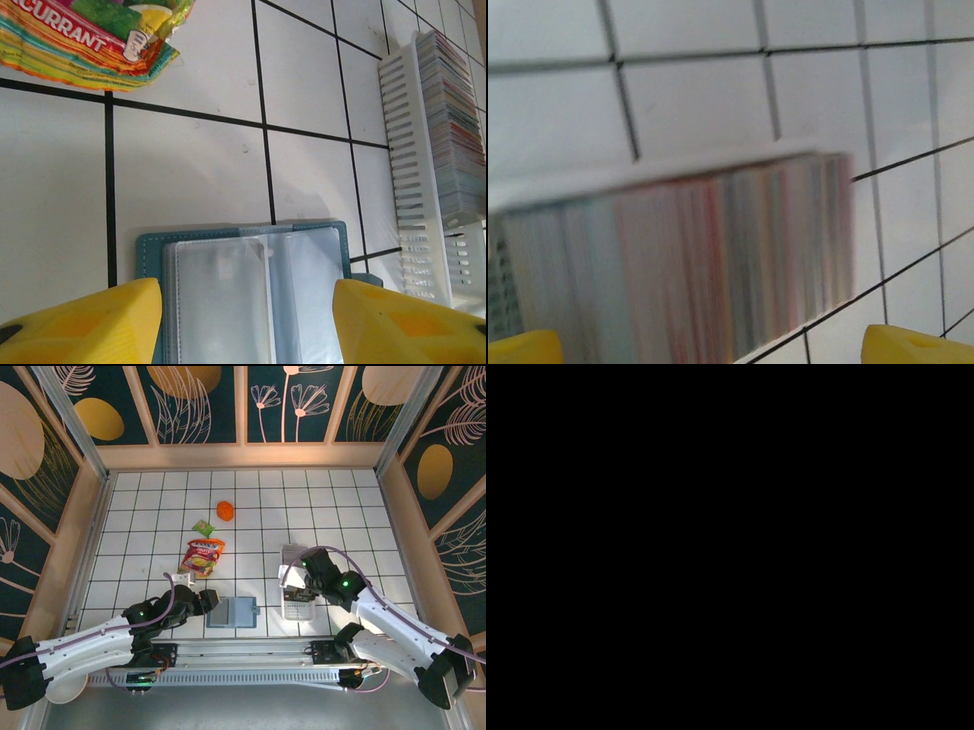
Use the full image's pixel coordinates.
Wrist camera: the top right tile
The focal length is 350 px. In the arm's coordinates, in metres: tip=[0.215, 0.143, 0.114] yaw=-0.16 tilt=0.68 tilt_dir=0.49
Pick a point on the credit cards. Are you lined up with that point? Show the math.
Credit cards: at (675, 266)
Going straight down, the gripper lands at: (640, 299)
Offset right in the image ≈ 0.014 m
Offset up in the image ≈ 0.011 m
Image right, in the arm's axes = (cos(yaw), sin(yaw)) = (cos(-0.16), sin(-0.16)) = (0.987, -0.159)
Image up, in the arm's axes = (-sin(yaw), cos(yaw)) = (0.159, 0.987)
Move = offset right × image right + offset up × image up = 0.014 × (0.987, -0.159) + 0.011 × (0.159, 0.987) = (0.016, 0.009) m
Target = tip + move = (0.215, 0.143) + (0.016, 0.009) = (0.231, 0.152) m
Length of the move = √(0.016² + 0.009²) = 0.018 m
Lined up (within 0.02 m)? 0.018 < 0.02, so yes
